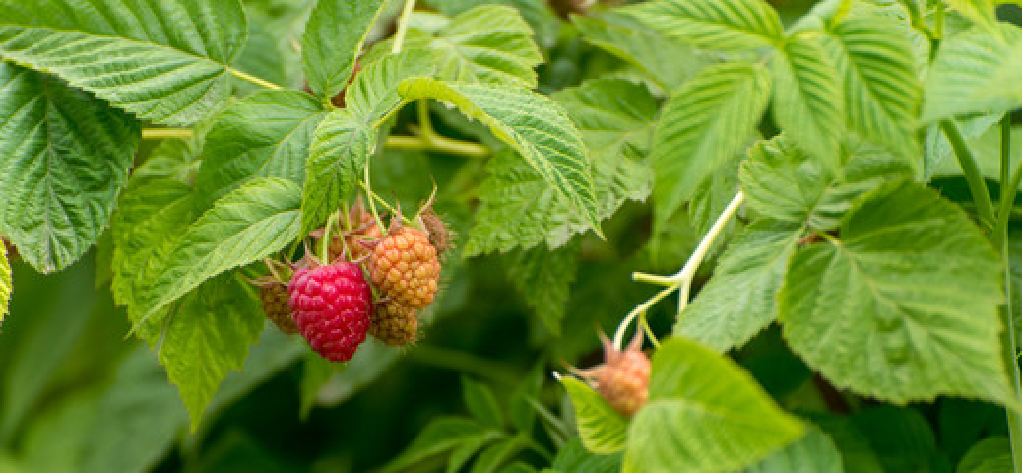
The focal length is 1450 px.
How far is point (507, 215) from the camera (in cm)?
39.0
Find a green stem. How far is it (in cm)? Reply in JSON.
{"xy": [682, 274], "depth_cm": 31.4}
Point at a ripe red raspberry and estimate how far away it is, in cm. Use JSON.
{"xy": [331, 308], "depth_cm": 32.7}
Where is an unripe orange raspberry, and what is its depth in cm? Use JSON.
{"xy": [406, 267], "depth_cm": 33.2}
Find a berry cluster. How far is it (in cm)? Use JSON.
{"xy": [349, 288], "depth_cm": 33.3}
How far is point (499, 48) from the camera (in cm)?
39.7
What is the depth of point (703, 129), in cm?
28.1
